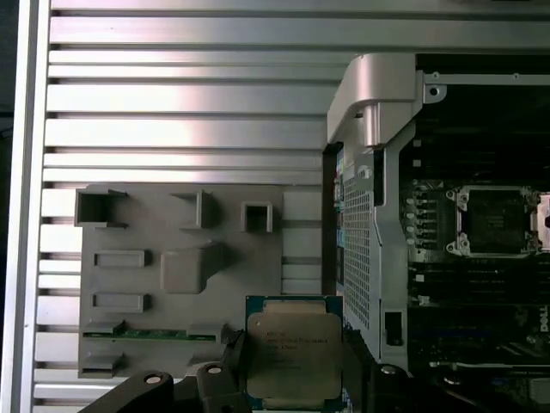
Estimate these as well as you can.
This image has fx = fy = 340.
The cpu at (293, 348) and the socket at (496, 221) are 30 cm apart.
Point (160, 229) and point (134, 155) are 9 cm apart.
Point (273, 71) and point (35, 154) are 29 cm apart.
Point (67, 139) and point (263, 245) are 25 cm apart.
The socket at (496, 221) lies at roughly 35 cm from the camera.
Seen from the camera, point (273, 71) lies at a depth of 38 cm.
